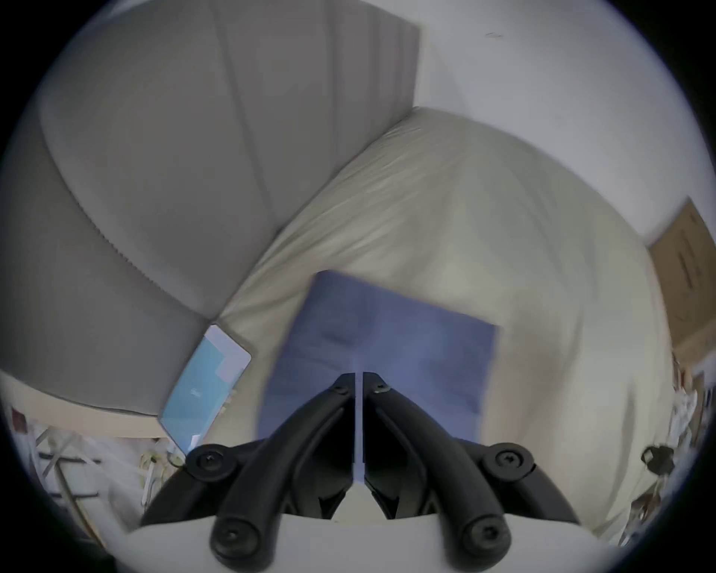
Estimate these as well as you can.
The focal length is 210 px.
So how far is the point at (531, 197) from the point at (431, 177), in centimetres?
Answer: About 25.3 centimetres, straight-line.
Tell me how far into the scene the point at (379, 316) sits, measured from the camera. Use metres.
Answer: Estimated at 0.230 metres.
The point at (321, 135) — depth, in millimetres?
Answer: Close to 270 millimetres.
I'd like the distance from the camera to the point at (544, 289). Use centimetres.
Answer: Maybe 24.4 centimetres.
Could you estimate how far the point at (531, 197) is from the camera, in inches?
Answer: Looks like 13.7 inches.
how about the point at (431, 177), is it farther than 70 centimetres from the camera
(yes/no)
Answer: No
